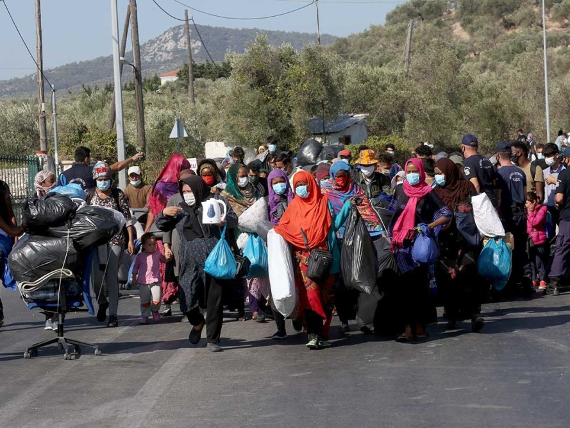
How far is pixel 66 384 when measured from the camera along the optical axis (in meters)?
7.62

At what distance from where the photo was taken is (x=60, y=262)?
851cm

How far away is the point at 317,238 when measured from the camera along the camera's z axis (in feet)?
28.6

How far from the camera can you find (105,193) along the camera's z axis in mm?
11028

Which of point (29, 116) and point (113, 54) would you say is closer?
point (113, 54)

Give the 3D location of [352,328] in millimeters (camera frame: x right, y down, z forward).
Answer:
(741, 1262, 10155)

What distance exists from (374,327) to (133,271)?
3.21m

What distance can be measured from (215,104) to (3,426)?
41415 millimetres

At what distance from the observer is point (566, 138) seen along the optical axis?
2942cm

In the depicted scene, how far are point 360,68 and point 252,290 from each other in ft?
159

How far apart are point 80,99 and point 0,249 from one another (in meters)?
62.4

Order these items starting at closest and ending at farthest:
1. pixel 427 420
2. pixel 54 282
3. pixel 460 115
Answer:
pixel 427 420, pixel 54 282, pixel 460 115

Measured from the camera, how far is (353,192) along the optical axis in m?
9.43

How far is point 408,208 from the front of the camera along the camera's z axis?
30.3 feet

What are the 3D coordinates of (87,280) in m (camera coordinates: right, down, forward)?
(-1.87, 0.62, 8.76)

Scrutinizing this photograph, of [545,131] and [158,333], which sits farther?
[545,131]

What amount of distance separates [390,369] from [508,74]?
6968 centimetres

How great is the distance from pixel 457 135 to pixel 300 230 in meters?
47.0

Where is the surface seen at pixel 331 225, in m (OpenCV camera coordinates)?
(0.45, 0.11, 8.94)

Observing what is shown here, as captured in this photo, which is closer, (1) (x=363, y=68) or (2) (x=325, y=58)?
(2) (x=325, y=58)

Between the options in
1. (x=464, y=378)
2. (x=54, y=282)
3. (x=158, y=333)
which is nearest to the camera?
(x=464, y=378)

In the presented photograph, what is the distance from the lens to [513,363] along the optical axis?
25.7 ft

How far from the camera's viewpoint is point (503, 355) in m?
8.21
